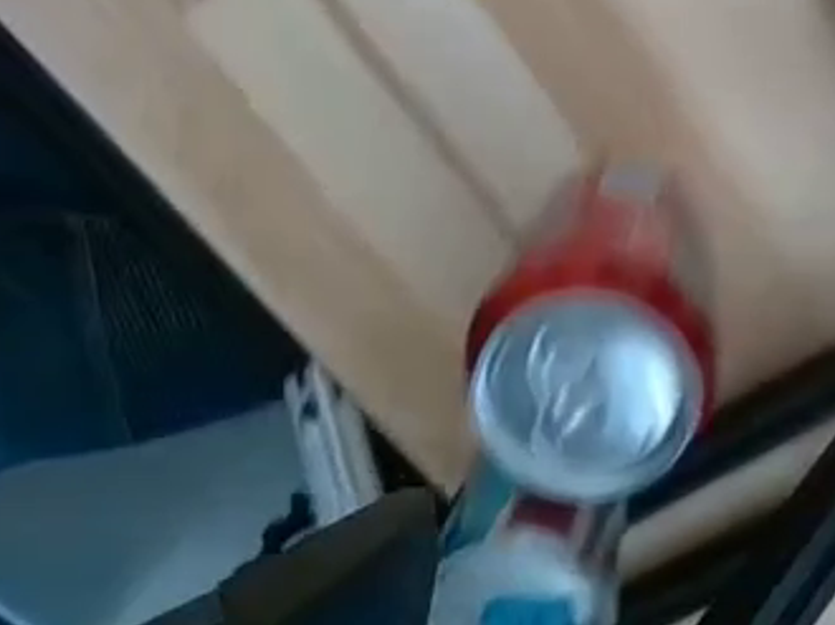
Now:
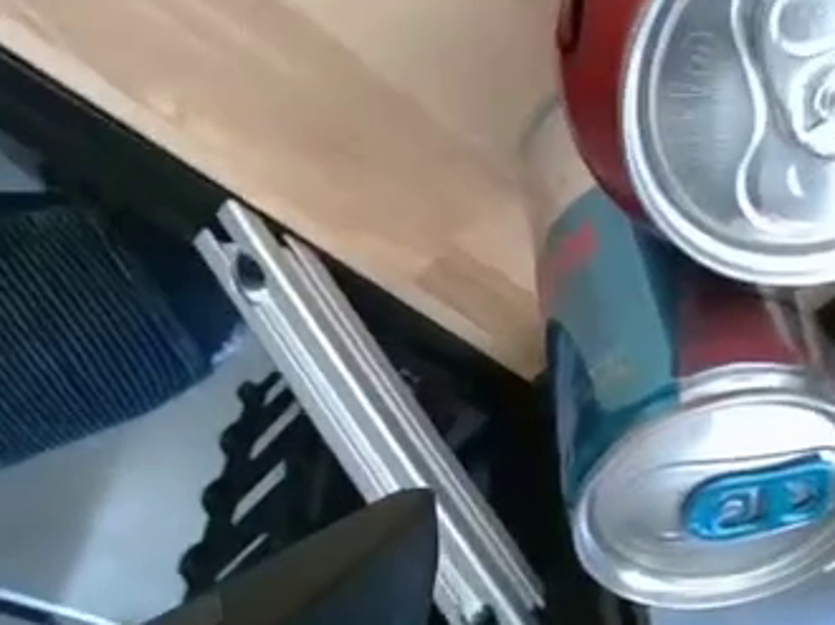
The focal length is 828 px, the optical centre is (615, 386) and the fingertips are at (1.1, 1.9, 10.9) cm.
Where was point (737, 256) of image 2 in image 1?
[524, 468]
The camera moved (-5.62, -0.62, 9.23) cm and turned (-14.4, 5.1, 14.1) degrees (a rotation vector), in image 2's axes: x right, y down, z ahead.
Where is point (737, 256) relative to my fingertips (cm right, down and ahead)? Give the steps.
Match in image 1: (524, 468)
Lens distortion: small
Corrected for the turn = (524, 468) rotated by (14.4, -5.1, -14.1) degrees = (446, 290)
Shift in x = 446 - 737 = -291 px
Pixels from centre = 446 - 615 = -169 px
Depth = (focal length * move right - pixels from centre * move ahead) / shift = (828 * (-5.62) - (-169) * 9.23) / (-291) = (-4653.36 - (-1559.87)) / (-291) = -3093.49 / (-291) = 10.6 cm
Right of the camera = (x - centre x) * depth / focal length = (737 - 615) * 10.6 / 828 = 1.6 cm
Down from the camera = (y - centre y) * depth / focal length = (256 - 386) * 10.6 / 828 = -1.7 cm
Offset = (right, down, depth) - fingertips = (1.6, -1.7, 10.6) - (1.1, 1.9, 10.9) = (0.5, -3.6, -0.3) cm
Would the fingertips close on that exact spot? no
